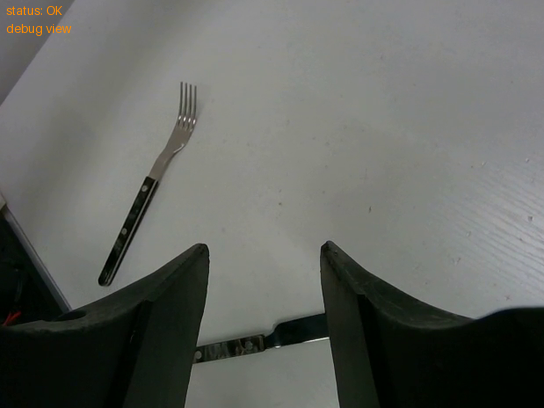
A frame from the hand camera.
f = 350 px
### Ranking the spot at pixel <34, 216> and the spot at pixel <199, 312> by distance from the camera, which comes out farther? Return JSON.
{"estimate": "spot at pixel <34, 216>"}

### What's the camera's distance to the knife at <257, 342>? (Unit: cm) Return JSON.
{"estimate_cm": 26.3}

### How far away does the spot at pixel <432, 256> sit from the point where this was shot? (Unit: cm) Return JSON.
{"estimate_cm": 23.3}

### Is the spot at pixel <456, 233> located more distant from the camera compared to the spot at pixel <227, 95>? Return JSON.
{"estimate": false}

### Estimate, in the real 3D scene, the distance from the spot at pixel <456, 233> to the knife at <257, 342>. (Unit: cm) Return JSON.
{"estimate_cm": 16.3}

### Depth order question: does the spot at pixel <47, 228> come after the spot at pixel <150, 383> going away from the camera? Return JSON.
{"estimate": true}

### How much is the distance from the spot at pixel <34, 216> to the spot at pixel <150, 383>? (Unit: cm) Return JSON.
{"estimate_cm": 42.1}

